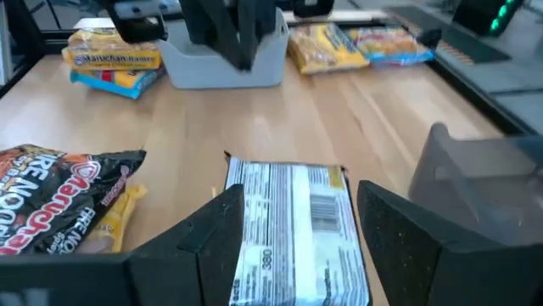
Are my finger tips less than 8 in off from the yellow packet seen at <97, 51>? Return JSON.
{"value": false}

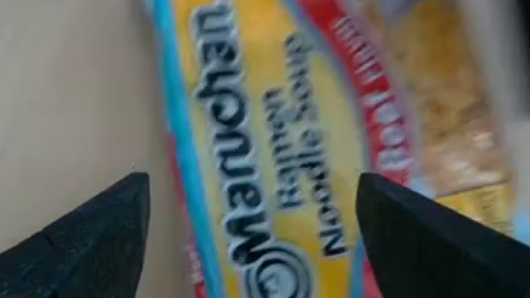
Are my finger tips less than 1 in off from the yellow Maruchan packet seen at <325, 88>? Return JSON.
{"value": false}

